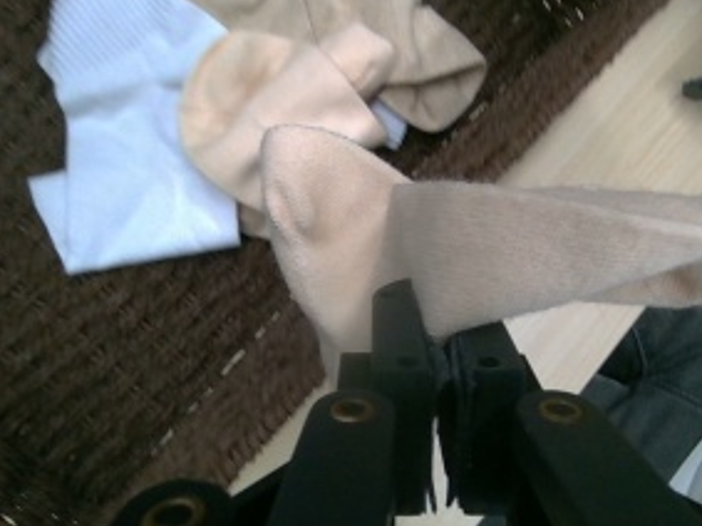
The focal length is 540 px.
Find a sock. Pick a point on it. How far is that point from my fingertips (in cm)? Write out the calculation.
Where the fingertips would meet: pixel (420, 326), depth ≈ 11.4 cm
Sock: pixel (271, 80), depth ≈ 26.3 cm
Forward = object depth - fingertip depth = 26.3 - 11.4 = 14.9 cm
Right of the fingertips ≈ -6.0 cm
Down from the fingertips ≈ -11.0 cm
Distance = √(forward² + right² + down²) = √(14.9² + (-6.0)² + (-11.0)²) = 19.5 cm
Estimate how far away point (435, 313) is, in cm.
10.6
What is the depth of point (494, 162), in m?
0.21
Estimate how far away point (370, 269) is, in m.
0.14
